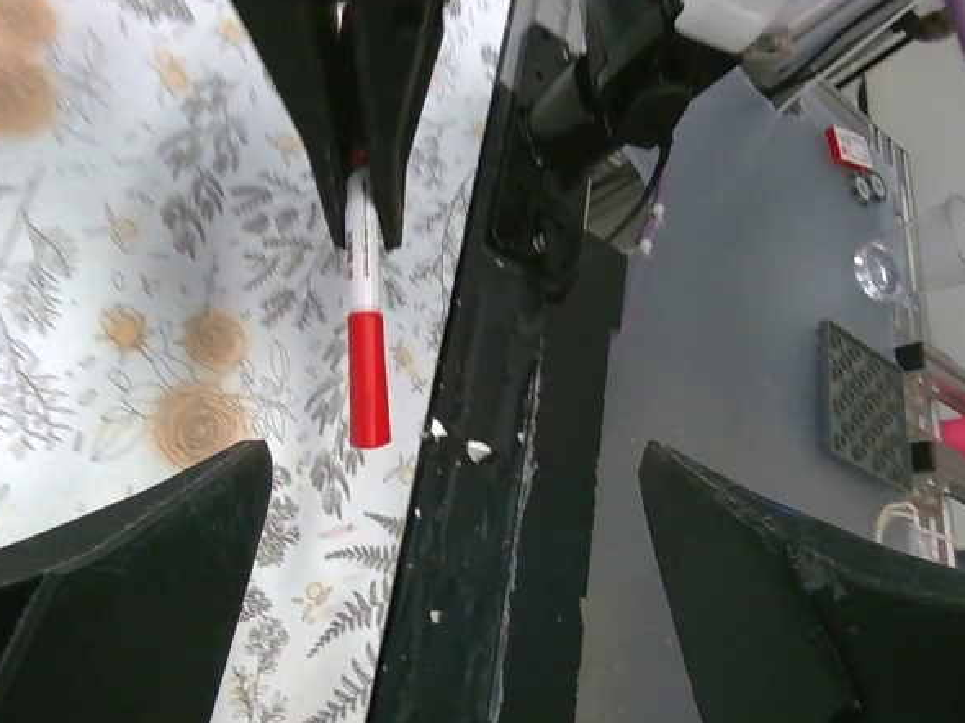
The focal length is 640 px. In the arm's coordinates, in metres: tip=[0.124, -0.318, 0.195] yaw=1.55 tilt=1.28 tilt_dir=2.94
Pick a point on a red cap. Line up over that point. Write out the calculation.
Red cap: pixel (370, 413)
Spot straight below the gripper: (259, 530)
Offset right in the image ≈ -0.002 m
Offset up in the image ≈ 0.023 m
Image right, in the arm's axes = (cos(yaw), sin(yaw)) = (cos(1.55), sin(1.55)) = (0.021, 1.000)
Image up, in the arm's axes = (-sin(yaw), cos(yaw)) = (-1.000, 0.021)
Move = offset right × image right + offset up × image up = -0.002 × (0.021, 1.000) + 0.023 × (-1.000, 0.021) = (-0.023, -0.002) m
Target = tip + move = (0.124, -0.318) + (-0.023, -0.002) = (0.101, -0.320) m
Distance to move = √((-0.023)² + (-0.002)²) = 0.023 m
Lined up to begin with (within 0.02 m)? 0.023 ≥ 0.02, so no
